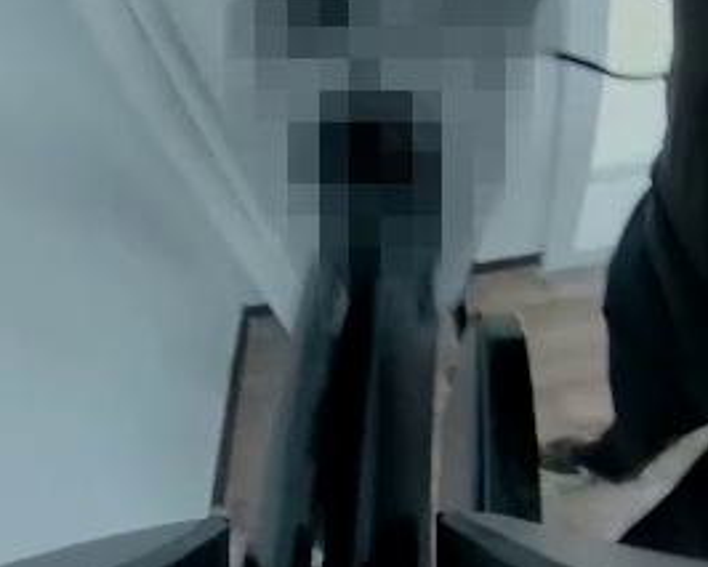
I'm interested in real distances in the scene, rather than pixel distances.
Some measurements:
1. I'd like to know the distance between the point at (x=259, y=230) and the point at (x=6, y=54). Round it.
67 cm
2. Straight-line distance, the point at (x=509, y=304) to the point at (x=62, y=83)? Round it.
140 cm
3. Tell me which of the point at (x=6, y=54) and the point at (x=62, y=83) sits nearer to the lens.
the point at (x=6, y=54)
4. Relative to the point at (x=65, y=400), how far back does the point at (x=89, y=200) sit? Round it.
17 cm
